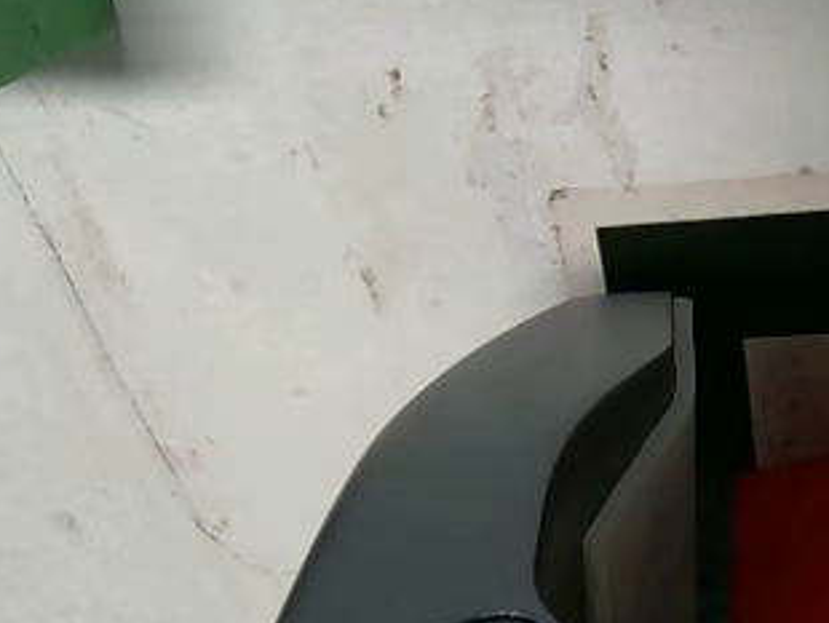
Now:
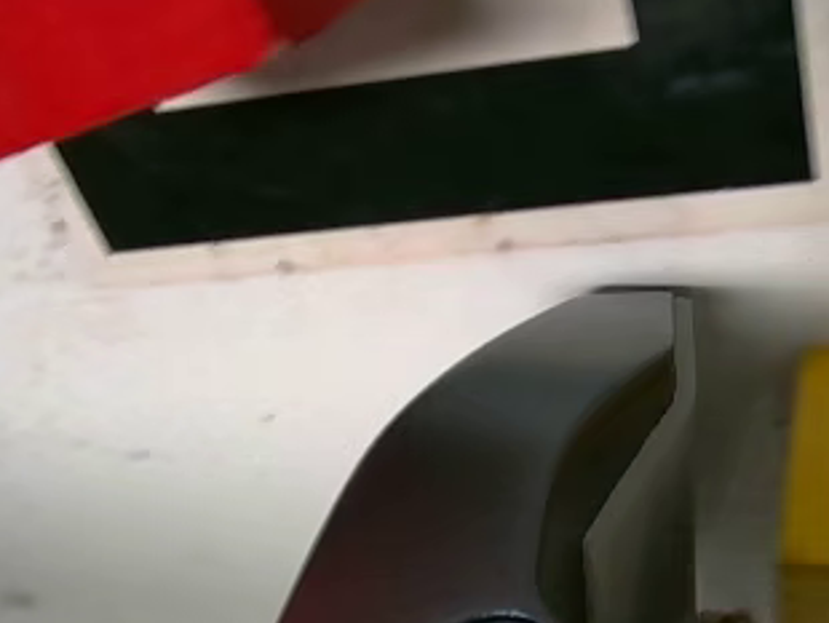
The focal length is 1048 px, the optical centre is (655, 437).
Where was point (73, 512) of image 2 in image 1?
out of view
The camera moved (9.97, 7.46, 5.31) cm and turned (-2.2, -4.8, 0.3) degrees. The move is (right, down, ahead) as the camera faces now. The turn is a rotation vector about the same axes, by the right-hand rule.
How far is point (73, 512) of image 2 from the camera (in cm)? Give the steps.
Match in image 1: out of view, so can't triangulate
Depth ≈ 18.1 cm
